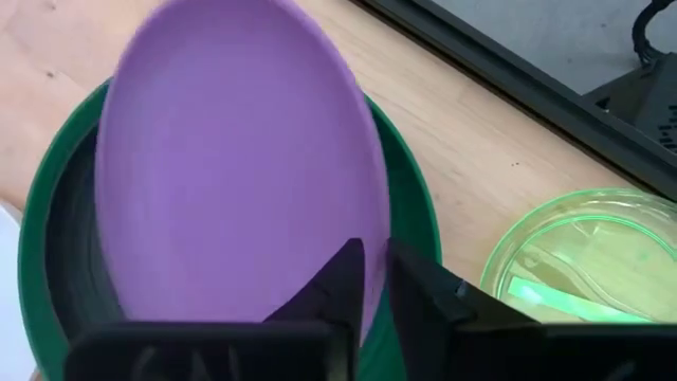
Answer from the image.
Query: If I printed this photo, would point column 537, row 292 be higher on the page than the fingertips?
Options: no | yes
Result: no
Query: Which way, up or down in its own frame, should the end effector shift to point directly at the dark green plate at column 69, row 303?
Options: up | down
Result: down
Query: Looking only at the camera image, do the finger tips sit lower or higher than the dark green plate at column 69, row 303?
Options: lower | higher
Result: higher
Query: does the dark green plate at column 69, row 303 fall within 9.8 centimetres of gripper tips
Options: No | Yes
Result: No
